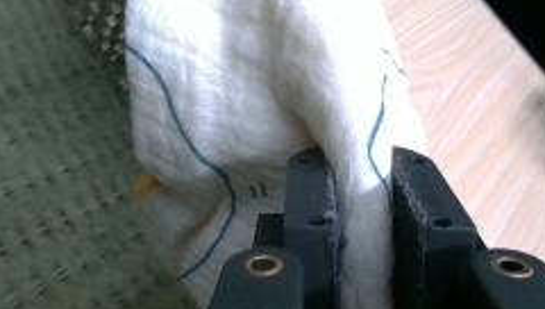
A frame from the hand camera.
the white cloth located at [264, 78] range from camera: 11.0 cm.
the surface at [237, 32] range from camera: 11.1 cm.
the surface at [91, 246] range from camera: 24.6 cm.
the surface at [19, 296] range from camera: 22.3 cm.
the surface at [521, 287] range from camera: 6.4 cm.
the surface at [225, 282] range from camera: 6.8 cm.
